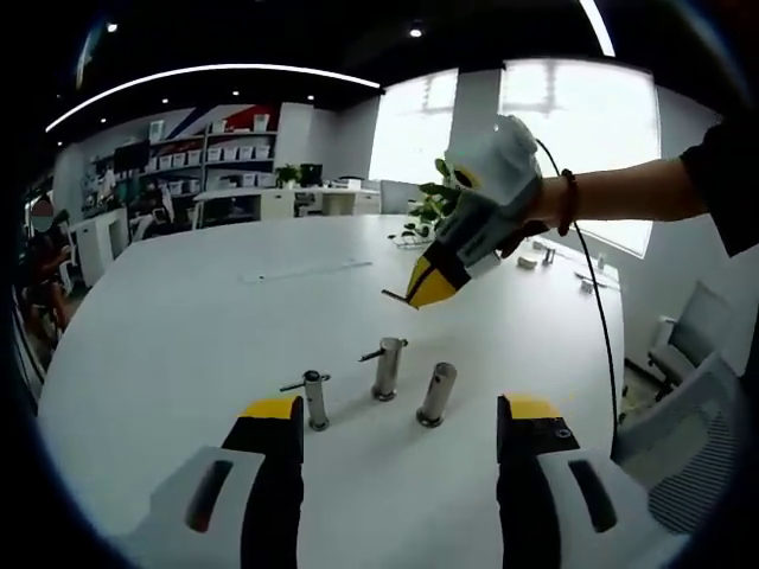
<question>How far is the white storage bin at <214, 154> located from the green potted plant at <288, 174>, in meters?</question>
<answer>2.242 meters</answer>
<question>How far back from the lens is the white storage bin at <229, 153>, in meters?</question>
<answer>3.539 meters</answer>
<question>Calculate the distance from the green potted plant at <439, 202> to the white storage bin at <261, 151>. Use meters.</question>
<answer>4.927 meters</answer>
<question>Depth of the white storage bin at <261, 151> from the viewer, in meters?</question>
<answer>4.003 meters</answer>
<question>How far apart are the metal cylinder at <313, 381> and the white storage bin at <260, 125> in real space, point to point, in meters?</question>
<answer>5.560 meters</answer>
